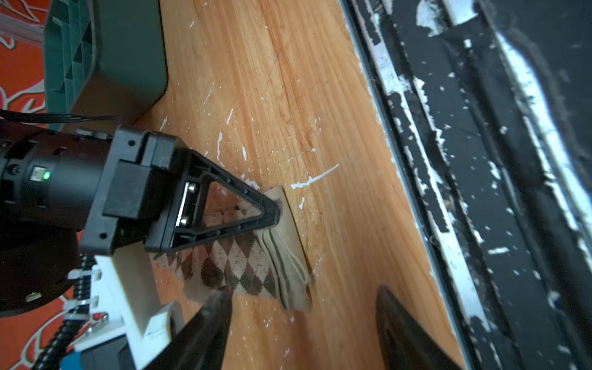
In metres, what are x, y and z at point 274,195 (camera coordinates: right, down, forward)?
(-0.025, 0.015, 0.194)

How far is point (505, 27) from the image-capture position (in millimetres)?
114

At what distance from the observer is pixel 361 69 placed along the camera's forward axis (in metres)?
0.16

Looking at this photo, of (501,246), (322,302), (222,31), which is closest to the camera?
(501,246)

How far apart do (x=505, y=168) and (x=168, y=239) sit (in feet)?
0.66

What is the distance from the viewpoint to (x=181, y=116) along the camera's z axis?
0.29 m

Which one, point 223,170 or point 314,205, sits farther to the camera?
point 314,205

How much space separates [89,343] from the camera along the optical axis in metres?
0.12

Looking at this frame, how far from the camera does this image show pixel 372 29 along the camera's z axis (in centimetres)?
15.4

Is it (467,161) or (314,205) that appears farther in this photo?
(314,205)

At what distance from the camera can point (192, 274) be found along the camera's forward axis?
0.24 meters

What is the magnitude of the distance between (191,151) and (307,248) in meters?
0.12

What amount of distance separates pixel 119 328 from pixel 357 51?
0.23 metres

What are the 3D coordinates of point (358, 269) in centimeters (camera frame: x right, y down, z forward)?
(4.4, 6.5, 15.7)

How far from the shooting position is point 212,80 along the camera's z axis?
0.26m

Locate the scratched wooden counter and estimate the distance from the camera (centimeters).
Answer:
(288, 80), 19.2 centimeters

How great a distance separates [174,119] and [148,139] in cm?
22.5

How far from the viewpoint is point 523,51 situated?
110mm
